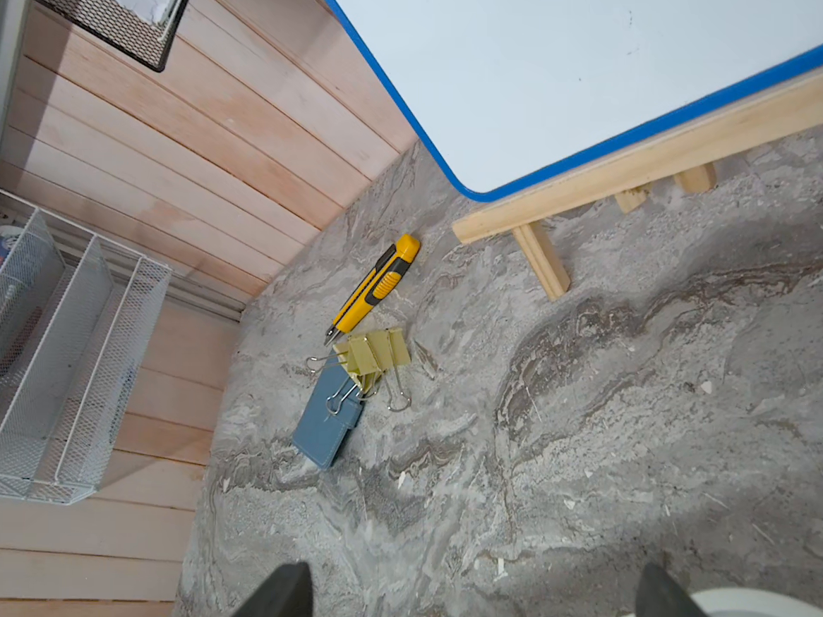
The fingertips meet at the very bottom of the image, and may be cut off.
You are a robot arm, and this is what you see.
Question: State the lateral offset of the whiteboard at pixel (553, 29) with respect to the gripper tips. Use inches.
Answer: Roughly 1.3 inches right for the whiteboard at pixel (553, 29).

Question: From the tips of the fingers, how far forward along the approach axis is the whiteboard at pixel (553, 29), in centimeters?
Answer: It's 16.7 centimeters.

